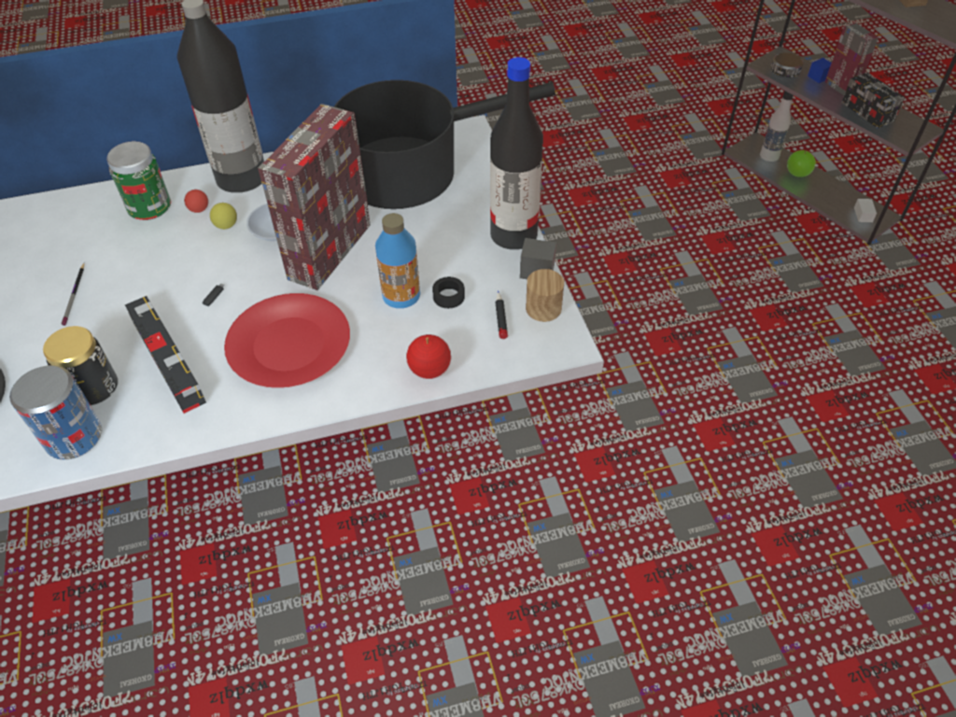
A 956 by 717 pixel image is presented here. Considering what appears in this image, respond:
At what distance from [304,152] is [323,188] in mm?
63

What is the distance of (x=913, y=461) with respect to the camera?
2.021 meters

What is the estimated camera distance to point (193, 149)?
5.715 ft

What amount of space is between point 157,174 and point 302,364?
430 mm

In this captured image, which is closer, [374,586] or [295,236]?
[295,236]

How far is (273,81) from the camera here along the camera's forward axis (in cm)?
167.7

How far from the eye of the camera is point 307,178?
1.156 meters

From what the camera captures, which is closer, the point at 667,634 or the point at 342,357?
the point at 342,357

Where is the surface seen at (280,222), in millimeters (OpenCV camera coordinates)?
(-278, -192, 1203)

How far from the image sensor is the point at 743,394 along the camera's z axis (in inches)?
84.74

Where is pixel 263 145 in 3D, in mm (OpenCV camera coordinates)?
(-447, -445, 1778)

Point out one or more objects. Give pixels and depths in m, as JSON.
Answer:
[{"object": "ball", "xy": [196, 201], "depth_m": 1.375}, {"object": "marker", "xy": [500, 316], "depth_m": 1.232}]

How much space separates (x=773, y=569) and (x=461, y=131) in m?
1.141

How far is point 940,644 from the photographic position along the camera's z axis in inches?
68.62

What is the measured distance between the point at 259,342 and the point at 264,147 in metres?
0.715

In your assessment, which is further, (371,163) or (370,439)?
(370,439)

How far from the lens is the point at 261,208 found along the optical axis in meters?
1.378

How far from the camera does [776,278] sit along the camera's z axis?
94.87 inches
